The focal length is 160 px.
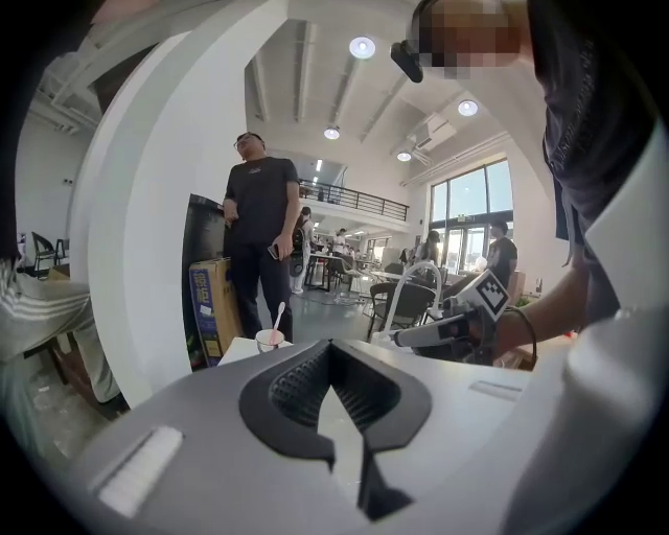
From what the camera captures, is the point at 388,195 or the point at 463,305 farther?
the point at 388,195

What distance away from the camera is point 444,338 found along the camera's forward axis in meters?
0.180

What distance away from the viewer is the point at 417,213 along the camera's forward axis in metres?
5.730

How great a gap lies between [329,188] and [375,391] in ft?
20.896

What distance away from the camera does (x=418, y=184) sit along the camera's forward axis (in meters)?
5.583

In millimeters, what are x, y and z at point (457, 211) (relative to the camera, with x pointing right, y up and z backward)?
(4185, 1809, -4332)

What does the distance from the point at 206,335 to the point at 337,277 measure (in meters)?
2.993

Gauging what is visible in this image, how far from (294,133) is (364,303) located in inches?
241.91

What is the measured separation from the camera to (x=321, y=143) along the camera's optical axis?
16.262ft

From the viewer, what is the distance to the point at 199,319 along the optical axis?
0.663 m

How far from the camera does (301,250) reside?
255.8 centimetres

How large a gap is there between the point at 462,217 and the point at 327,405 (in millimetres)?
5997

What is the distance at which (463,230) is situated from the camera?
4128 mm

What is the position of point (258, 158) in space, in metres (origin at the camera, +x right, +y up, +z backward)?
(-0.473, 0.691, -0.848)

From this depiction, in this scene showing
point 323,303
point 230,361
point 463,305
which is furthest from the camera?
point 323,303

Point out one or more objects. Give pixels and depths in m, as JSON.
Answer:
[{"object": "cup", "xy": [270, 341], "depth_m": 0.361}]

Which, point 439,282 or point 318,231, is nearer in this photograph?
point 439,282

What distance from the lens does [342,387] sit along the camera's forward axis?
8.9 centimetres
